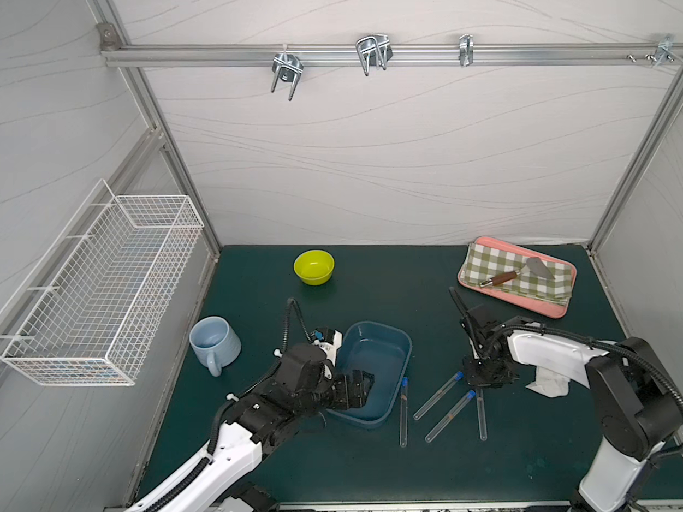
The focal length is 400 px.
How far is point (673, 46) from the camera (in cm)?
77.8
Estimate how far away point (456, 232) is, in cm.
123.7
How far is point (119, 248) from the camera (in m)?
0.79
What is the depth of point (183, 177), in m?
1.04
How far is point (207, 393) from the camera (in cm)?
91.9
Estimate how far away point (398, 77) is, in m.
0.88
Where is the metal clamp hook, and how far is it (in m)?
(372, 51), 0.784 m
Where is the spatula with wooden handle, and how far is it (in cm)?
(533, 266), 118.1 cm
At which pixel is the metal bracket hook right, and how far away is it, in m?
(665, 49), 0.780 m
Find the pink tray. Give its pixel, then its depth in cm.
(559, 311), 107.3 cm
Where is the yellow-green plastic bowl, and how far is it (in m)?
(313, 267), 1.146 m
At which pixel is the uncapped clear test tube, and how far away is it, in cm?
(403, 397), 91.7 cm
